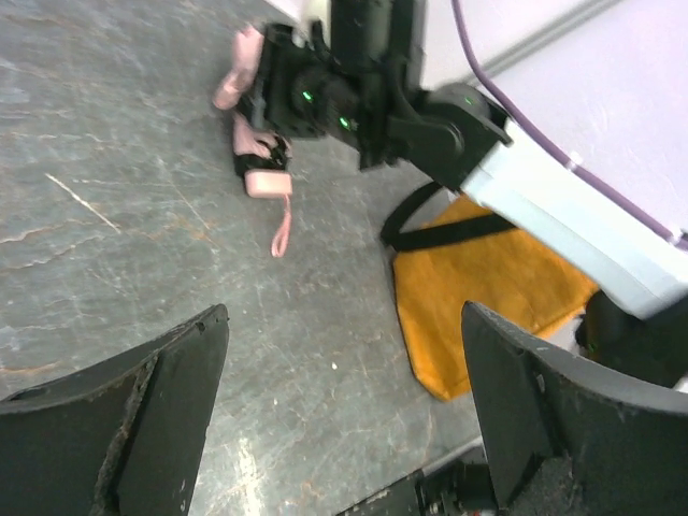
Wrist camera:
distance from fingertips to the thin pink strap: 37 cm
